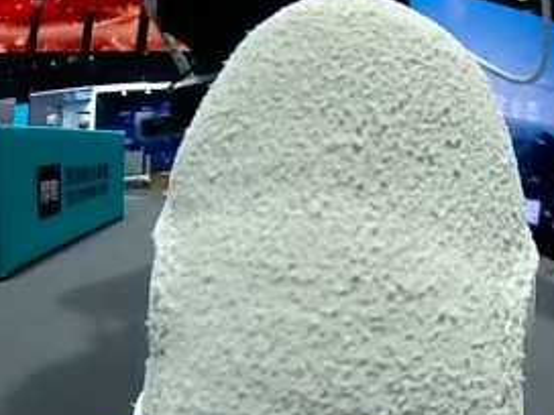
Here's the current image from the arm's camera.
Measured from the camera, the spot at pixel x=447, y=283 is 5.7 centimeters away.
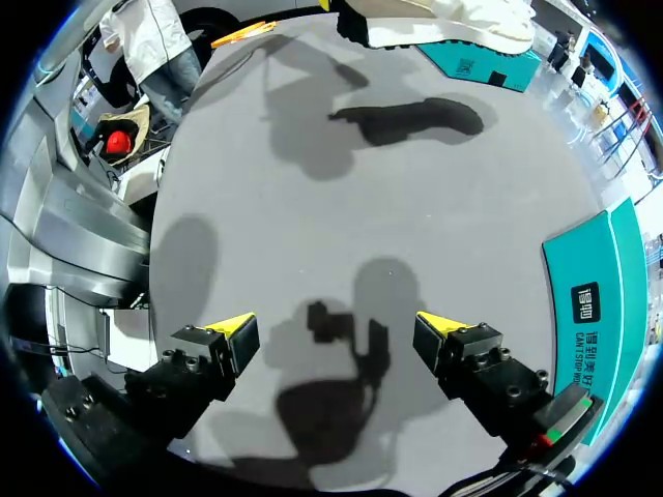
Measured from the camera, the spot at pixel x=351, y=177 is 27.7 centimeters away.
